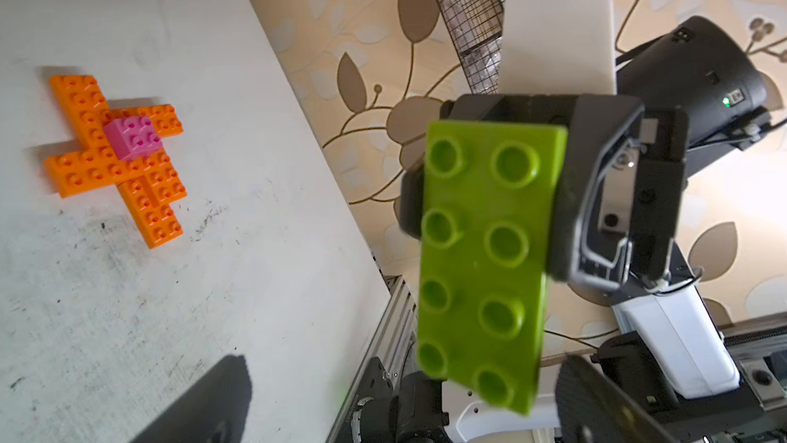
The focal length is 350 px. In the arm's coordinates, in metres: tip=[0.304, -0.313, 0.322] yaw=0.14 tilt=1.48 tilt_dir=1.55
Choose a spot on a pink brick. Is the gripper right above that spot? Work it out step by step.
Pink brick: at (132, 137)
Spot straight below the gripper: below the image
Gap right in the image ≈ -0.063 m
Gap up in the image ≈ 0.223 m
Image right, in the arm's axes = (cos(yaw), sin(yaw)) = (cos(0.14), sin(0.14)) = (0.990, 0.140)
Image up, in the arm's axes = (-sin(yaw), cos(yaw)) = (-0.140, 0.990)
Move = gap right · image right + gap up · image up = -0.063 · (0.990, 0.140) + 0.223 · (-0.140, 0.990) = (-0.094, 0.212) m
Target = tip + move = (0.304, -0.313) + (-0.094, 0.212) = (0.210, -0.101) m
Length of the move = √((-0.094)² + 0.212²) = 0.232 m
Lined up (within 0.02 m)? 0.232 ≥ 0.02, so no
